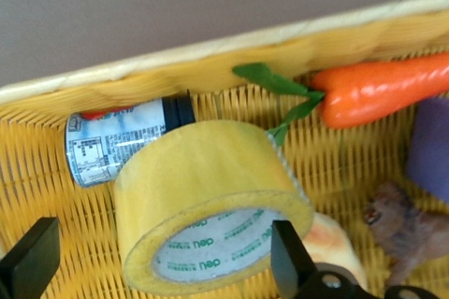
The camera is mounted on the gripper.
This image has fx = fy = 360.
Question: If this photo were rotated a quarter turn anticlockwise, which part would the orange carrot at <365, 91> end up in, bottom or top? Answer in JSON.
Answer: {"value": "top"}

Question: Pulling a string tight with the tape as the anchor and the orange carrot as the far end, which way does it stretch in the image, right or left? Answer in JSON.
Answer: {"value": "right"}

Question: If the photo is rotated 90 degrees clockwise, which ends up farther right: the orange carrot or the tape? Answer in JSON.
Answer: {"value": "the orange carrot"}

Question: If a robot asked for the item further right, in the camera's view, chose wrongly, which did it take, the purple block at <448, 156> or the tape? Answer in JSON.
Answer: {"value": "the tape"}

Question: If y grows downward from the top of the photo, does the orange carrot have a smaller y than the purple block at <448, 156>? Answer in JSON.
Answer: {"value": "yes"}

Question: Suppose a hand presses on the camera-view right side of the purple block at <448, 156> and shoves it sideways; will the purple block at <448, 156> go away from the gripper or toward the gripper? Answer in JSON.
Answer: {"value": "toward the gripper"}

